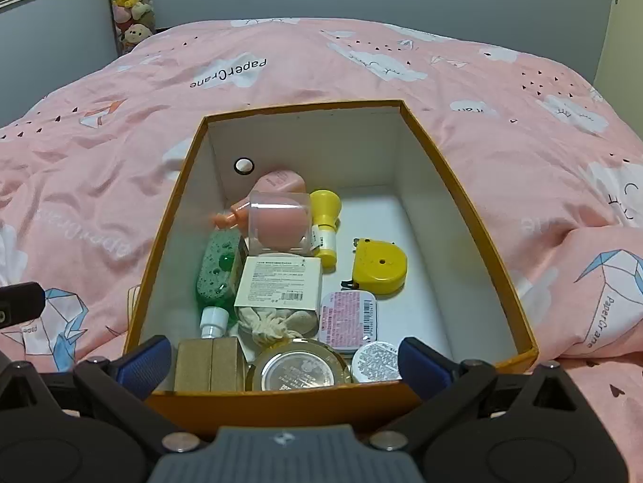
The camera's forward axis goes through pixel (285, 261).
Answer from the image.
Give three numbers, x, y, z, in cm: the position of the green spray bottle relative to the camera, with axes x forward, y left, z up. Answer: (29.3, 5.5, -1.2)
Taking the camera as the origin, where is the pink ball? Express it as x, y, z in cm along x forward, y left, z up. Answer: (32.5, 0.4, 3.0)
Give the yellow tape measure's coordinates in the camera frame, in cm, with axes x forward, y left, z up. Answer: (30.9, -8.4, -1.3)
